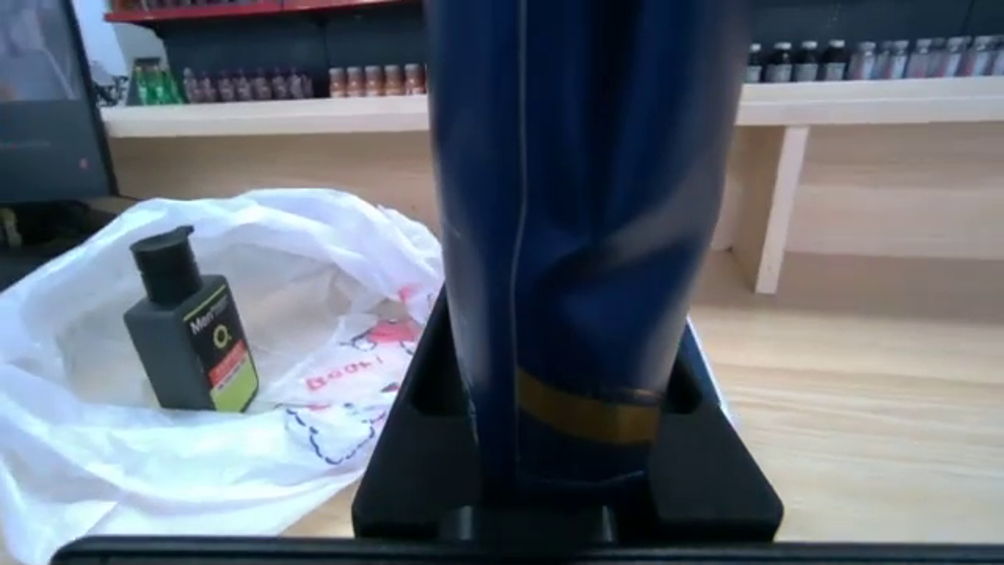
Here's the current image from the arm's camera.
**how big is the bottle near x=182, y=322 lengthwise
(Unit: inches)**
4.6 in

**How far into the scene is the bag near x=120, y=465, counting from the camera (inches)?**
10.9 in

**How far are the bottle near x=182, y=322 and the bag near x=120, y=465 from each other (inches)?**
3.3 in

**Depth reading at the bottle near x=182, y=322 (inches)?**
12.4 in

